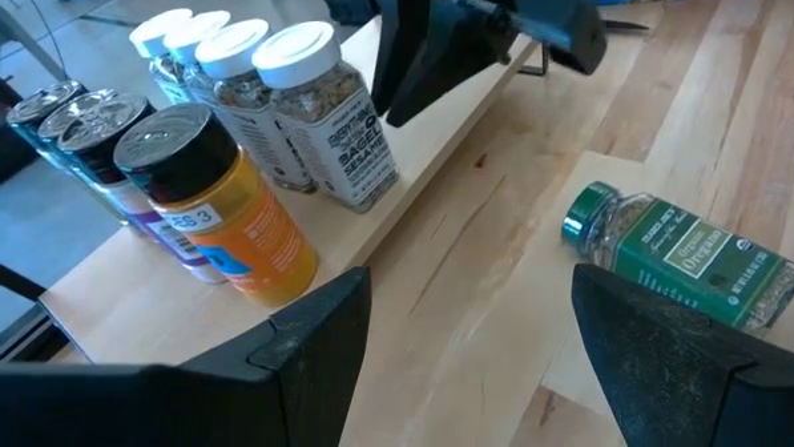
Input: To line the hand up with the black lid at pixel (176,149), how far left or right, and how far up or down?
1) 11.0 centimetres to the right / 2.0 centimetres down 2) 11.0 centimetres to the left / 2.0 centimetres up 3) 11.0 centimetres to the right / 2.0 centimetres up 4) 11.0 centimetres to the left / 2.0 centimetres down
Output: 2
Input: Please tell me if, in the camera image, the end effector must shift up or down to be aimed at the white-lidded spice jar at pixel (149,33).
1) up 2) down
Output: 1
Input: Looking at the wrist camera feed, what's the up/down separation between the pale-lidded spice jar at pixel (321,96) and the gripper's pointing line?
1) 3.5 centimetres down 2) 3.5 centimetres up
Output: 2
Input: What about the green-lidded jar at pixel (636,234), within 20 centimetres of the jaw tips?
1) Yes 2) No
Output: 1
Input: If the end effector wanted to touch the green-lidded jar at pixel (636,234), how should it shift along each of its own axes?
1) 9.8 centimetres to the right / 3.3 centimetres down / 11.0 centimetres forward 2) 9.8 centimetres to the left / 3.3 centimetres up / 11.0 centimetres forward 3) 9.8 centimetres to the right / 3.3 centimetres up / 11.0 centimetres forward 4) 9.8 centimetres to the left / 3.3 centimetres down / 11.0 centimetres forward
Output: 1
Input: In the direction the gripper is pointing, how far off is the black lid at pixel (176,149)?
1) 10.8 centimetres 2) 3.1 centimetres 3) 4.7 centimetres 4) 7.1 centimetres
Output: 4
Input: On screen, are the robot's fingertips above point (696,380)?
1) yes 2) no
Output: 1
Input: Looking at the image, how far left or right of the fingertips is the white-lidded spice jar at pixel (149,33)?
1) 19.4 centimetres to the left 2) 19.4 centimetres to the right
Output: 1
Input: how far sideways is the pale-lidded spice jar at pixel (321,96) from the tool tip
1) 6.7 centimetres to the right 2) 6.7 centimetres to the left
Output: 2
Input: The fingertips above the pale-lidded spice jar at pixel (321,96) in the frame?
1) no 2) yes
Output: 1
